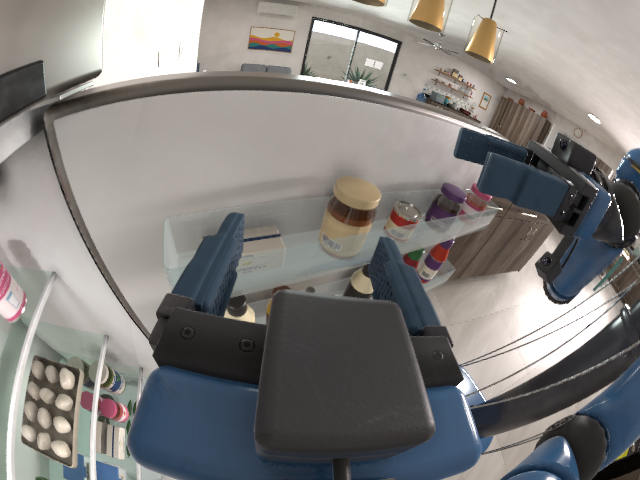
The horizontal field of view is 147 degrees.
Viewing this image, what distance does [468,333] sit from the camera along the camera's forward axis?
4.779 feet

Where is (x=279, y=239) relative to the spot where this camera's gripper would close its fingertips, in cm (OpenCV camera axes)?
(-4.9, -0.3, 18.0)

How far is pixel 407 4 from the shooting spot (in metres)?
2.478

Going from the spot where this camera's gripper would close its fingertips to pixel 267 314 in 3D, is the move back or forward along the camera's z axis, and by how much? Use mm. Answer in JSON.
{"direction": "forward", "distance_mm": 307}

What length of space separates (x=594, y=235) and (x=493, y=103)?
31.260ft

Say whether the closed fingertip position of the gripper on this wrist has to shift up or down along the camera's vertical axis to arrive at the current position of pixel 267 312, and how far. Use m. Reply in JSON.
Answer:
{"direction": "down", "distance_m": 0.138}

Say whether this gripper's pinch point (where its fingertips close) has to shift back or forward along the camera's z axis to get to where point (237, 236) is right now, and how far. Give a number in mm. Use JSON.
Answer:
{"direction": "back", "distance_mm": 26}

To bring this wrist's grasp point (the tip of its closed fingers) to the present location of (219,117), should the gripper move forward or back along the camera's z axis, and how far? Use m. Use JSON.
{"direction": "forward", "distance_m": 0.074}

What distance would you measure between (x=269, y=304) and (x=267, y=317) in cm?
3.8

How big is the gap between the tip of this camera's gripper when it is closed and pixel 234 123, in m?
0.180

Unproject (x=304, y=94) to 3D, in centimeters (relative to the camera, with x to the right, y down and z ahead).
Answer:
(-1.8, -16.9, 25.5)

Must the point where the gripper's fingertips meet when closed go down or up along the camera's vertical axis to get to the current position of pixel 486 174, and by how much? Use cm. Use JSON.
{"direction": "up", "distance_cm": 4.5}

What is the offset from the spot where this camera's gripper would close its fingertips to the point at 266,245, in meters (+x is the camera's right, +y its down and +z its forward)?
(-0.065, 0.005, 0.167)

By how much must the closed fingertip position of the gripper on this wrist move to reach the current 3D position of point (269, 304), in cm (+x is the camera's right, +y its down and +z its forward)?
(-8.9, 12.0, 29.6)

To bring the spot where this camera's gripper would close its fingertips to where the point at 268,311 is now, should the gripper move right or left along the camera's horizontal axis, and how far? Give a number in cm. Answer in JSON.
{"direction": "left", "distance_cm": 9.2}

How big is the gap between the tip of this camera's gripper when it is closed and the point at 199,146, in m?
0.188

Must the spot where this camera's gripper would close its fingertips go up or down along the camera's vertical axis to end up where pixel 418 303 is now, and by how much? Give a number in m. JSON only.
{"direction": "down", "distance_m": 0.027}

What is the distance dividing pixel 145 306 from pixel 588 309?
176.56 inches

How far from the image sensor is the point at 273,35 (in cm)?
430.6

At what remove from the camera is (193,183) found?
0.888ft
